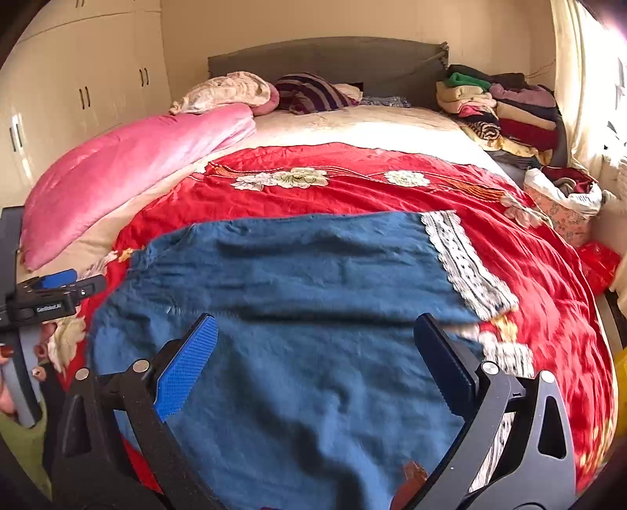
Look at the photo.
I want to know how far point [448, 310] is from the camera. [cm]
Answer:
~21.4 centimeters
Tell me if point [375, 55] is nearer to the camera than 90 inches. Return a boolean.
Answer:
True
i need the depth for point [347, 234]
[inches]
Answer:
~12.2 inches
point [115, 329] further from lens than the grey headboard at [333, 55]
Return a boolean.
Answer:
False
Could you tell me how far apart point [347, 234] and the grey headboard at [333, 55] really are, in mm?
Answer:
~1942 millimeters
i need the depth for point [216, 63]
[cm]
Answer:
~167.2 centimeters
